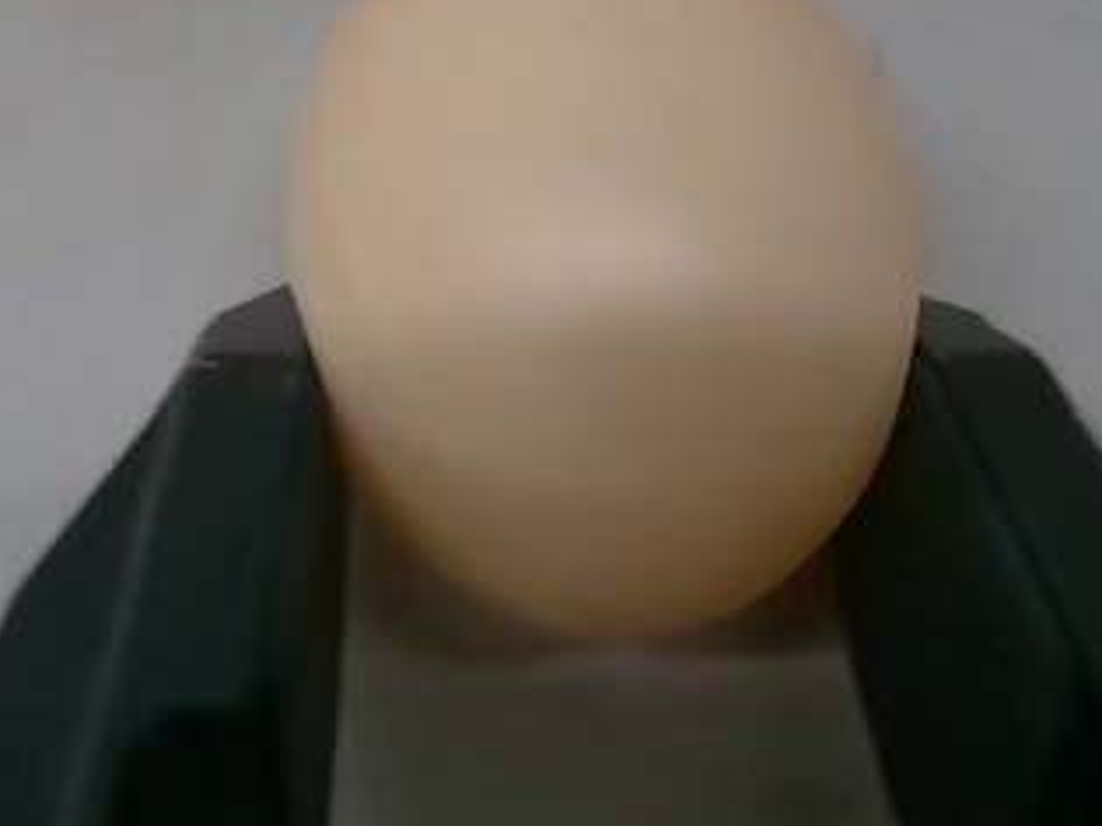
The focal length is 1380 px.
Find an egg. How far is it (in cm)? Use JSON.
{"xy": [606, 218], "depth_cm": 7.1}
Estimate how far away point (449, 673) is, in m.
0.083
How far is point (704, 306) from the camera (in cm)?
7.1
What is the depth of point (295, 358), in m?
0.082
